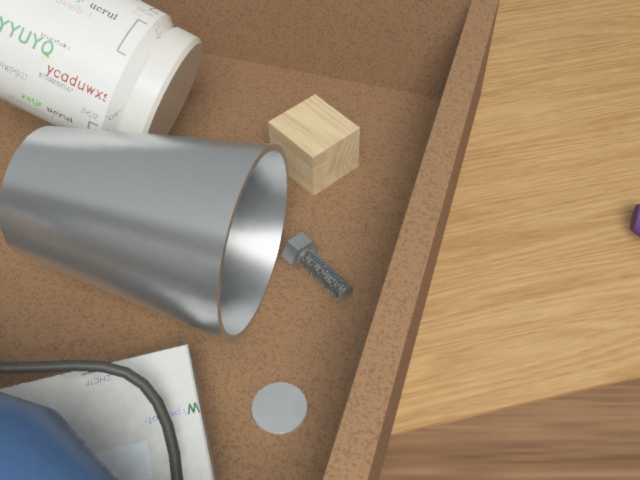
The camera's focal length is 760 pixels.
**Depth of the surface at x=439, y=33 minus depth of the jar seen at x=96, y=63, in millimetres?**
About 81 mm

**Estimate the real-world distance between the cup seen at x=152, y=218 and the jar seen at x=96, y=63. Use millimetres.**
About 90 mm

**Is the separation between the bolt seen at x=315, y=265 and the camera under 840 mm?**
Yes

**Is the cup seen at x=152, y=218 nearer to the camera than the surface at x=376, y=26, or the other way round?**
The cup seen at x=152, y=218

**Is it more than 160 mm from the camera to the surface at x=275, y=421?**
Yes

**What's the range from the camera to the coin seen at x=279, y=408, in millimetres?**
About 333 mm

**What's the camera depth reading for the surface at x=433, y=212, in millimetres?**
About 310 mm

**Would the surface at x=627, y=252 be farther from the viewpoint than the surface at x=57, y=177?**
Yes

